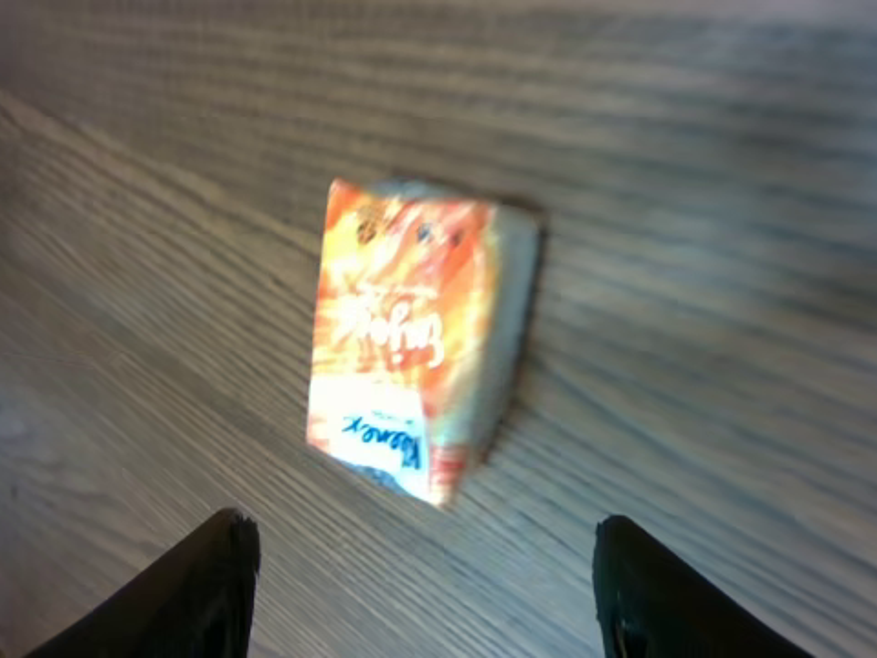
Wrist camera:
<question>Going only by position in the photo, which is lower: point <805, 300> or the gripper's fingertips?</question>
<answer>The gripper's fingertips.</answer>
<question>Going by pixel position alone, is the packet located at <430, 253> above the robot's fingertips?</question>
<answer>Yes.</answer>
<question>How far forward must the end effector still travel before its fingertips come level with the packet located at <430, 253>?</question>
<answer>Roughly 0.061m.</answer>
